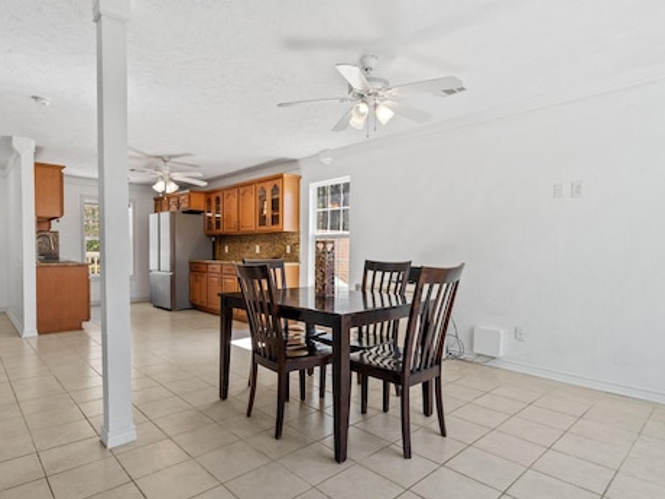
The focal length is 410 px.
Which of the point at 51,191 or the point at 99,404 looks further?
the point at 51,191

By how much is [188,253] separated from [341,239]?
3.14m

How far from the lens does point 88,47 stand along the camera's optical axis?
2.58 m

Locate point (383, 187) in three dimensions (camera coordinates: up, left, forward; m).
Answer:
(0.75, -0.60, 4.93)

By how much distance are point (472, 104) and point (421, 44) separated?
1.35m

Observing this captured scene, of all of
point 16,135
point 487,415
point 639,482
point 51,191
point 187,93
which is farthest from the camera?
point 51,191

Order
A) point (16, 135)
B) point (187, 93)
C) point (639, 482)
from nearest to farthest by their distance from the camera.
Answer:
point (639, 482) < point (187, 93) < point (16, 135)

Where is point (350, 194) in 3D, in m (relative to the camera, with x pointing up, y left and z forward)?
(0.72, -0.22, 5.33)

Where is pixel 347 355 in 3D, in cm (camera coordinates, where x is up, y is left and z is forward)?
(-56, -7, 220)

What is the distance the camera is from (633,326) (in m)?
3.24

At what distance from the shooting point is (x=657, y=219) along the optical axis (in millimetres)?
3126

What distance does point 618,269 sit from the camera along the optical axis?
10.8 ft

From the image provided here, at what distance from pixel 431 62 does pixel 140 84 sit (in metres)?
2.27

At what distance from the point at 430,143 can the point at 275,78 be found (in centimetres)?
200

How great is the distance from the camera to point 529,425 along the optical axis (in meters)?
2.69

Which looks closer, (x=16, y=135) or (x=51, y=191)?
(x=16, y=135)

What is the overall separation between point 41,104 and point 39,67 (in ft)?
3.03

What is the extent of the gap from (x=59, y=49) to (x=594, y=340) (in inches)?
176

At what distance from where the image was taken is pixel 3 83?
308 centimetres

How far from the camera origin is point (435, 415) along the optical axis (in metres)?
2.84

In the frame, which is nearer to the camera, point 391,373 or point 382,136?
point 391,373

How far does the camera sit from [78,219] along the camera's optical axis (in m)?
7.24

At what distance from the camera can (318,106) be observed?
12.4 ft
